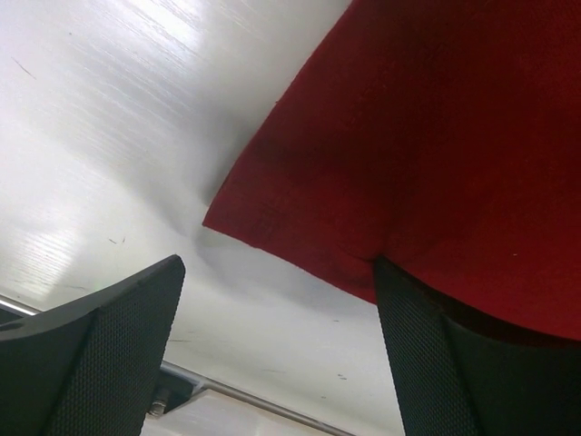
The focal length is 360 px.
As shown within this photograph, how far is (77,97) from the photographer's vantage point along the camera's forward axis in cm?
11.7

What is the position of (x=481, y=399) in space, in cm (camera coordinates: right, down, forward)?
(3.4, 3.2, 6.3)

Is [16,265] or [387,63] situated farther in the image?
[16,265]

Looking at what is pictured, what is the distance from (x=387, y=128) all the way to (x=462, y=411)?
0.249 feet

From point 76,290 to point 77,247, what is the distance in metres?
0.044

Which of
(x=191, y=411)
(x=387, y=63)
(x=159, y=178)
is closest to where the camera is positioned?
(x=387, y=63)

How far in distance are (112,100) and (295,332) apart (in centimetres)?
14.7

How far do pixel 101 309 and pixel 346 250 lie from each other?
9.2 centimetres

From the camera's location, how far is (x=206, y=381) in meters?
0.269

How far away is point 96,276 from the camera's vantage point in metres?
0.191

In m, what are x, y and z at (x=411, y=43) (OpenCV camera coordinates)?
(0.031, -0.046, 0.091)

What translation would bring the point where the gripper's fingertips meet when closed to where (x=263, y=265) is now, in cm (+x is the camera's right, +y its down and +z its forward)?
(-0.6, 0.4, 1.4)

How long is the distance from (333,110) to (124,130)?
7.2 cm

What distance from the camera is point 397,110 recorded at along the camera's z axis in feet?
0.339

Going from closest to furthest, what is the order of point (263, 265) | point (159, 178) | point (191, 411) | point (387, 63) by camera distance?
point (387, 63) → point (159, 178) → point (263, 265) → point (191, 411)

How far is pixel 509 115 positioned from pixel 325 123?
0.171 ft

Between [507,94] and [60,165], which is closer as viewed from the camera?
[507,94]

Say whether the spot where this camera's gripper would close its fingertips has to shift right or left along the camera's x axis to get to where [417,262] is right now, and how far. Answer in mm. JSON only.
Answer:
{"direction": "right", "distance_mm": 58}

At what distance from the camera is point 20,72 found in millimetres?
114

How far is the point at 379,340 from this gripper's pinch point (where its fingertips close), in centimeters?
8.4

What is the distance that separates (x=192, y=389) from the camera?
0.908 ft

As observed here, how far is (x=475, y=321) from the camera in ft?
0.265

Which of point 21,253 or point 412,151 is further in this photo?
point 21,253

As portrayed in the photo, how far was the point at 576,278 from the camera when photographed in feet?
0.455

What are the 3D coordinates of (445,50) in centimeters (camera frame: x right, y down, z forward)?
(4.0, -4.4, 9.1)

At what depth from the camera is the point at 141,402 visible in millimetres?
106

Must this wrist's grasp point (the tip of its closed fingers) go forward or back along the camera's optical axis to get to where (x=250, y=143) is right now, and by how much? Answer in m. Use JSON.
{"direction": "back", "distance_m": 0.030}
